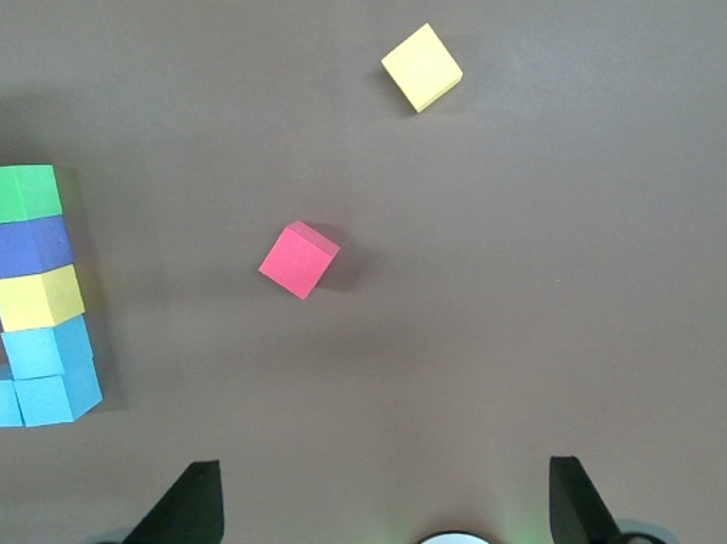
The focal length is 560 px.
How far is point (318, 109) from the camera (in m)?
0.637
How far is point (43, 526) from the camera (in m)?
0.751
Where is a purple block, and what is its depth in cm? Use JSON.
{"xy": [22, 249], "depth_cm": 61.3}
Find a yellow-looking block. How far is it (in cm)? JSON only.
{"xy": [421, 63], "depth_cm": 56.9}
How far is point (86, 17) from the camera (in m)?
0.622
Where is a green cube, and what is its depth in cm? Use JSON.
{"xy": [9, 193], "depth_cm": 59.7}
